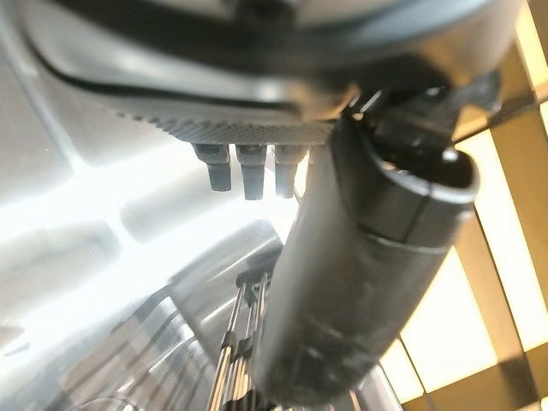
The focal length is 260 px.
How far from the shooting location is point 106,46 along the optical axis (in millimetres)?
44

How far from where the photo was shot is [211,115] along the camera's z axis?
63 millimetres

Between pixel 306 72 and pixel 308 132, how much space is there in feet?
0.097

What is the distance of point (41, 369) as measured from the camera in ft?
0.767

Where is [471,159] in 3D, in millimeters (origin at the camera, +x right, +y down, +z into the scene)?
(37, -11, 51)

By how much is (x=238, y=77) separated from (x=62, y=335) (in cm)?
32.6

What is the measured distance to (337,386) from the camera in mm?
69

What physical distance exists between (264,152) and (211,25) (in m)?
0.087

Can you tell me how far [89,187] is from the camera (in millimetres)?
326

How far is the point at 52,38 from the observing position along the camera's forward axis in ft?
0.141

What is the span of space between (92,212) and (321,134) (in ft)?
1.142

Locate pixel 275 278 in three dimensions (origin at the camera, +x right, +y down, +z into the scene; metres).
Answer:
(-0.003, 0.018, 0.074)

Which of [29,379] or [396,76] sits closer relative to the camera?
[396,76]

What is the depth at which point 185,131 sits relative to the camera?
0.250 ft

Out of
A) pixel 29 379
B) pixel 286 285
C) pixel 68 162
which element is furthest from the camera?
pixel 68 162

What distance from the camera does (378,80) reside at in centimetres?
4.8

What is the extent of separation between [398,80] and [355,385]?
0.073 m

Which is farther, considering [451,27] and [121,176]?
[121,176]

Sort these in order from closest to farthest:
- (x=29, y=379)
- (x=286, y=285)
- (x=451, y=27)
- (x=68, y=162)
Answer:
(x=451, y=27)
(x=286, y=285)
(x=29, y=379)
(x=68, y=162)

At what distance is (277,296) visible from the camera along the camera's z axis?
0.069 metres

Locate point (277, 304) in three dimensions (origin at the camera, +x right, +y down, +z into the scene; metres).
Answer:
(-0.002, 0.023, 0.069)

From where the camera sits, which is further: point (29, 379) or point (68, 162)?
point (68, 162)
